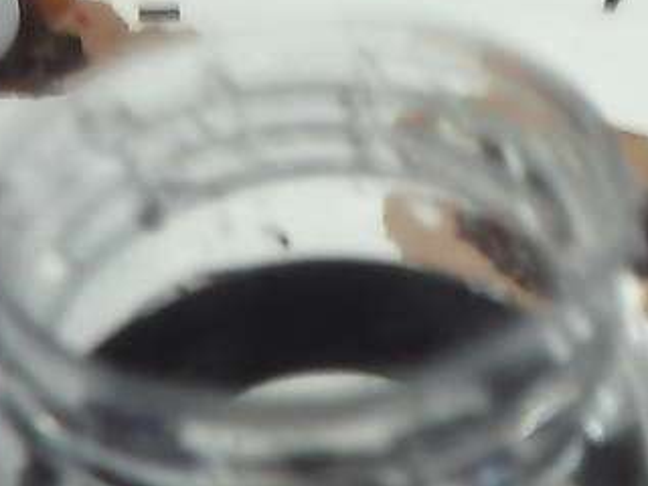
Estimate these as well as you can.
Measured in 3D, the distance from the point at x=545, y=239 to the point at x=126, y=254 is 12 centimeters.
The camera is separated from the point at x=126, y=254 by 27 centimeters.
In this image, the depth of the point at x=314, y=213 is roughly 28 centimeters.
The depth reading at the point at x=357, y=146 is 30 centimeters.
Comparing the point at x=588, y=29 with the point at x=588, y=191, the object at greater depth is the point at x=588, y=29.
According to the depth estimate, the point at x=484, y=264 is 26 centimeters from the camera.
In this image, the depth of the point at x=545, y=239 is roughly 26 centimeters.
